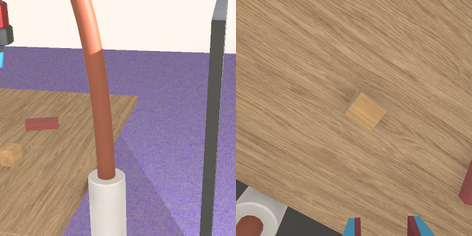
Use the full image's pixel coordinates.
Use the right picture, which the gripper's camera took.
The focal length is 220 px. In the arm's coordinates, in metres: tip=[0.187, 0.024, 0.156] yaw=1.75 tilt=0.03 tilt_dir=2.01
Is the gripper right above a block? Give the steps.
Block: pixel (364, 111)
Spot straight below the gripper: (358, 114)
Error right in the image ≈ 0.009 m
Error up in the image ≈ 0.003 m
Image right, in the arm's axes = (cos(yaw), sin(yaw)) = (cos(1.75), sin(1.75)) = (-0.178, 0.984)
Image up, in the arm's axes = (-sin(yaw), cos(yaw)) = (-0.984, -0.178)
Move = error right × image right + error up × image up = 0.009 × (-0.178, 0.984) + 0.003 × (-0.984, -0.178) = (-0.005, 0.008) m
Target = tip + move = (0.187, 0.024) + (-0.005, 0.008) = (0.182, 0.032) m
Length of the move = √((-0.005)² + 0.008²) = 0.009 m
Lined up (within 0.02 m)? 0.009 < 0.02, so yes
